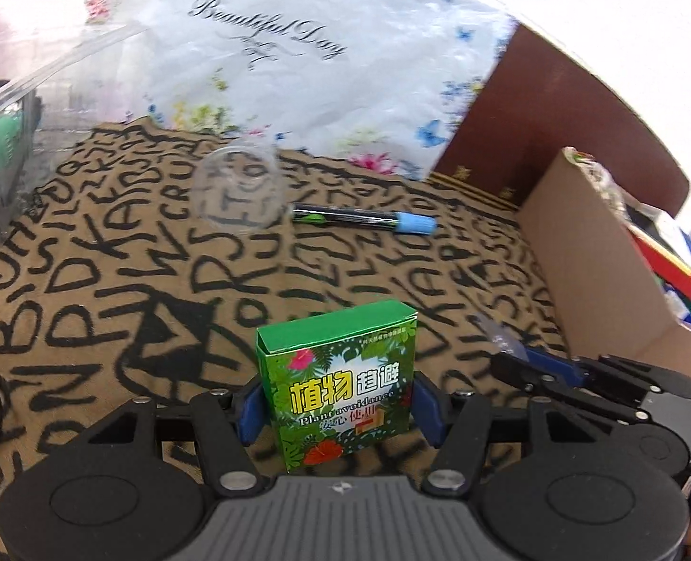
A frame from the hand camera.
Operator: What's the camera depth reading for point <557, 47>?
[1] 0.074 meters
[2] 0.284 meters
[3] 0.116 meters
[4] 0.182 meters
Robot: [2] 0.284 meters
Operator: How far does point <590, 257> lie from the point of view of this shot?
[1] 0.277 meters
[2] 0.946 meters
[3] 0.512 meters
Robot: [1] 0.277 meters
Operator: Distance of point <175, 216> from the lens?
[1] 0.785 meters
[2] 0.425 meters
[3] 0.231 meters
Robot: [3] 0.231 meters
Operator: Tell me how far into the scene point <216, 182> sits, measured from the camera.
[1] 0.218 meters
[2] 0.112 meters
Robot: [1] 0.218 meters
